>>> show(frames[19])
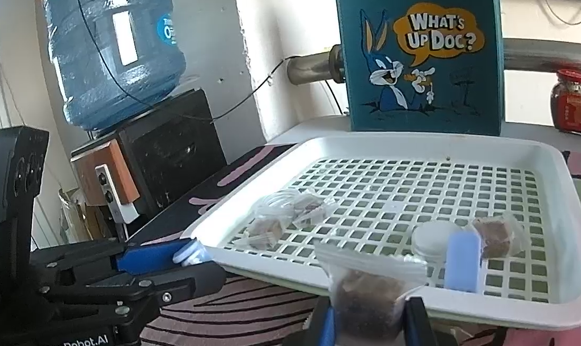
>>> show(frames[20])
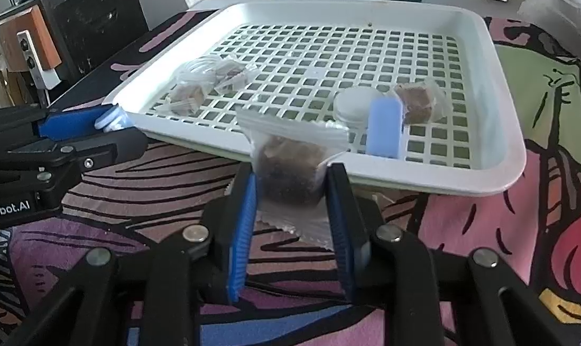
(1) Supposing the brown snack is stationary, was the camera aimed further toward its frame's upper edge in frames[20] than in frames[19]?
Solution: no
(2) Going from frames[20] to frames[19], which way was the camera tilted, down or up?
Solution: up
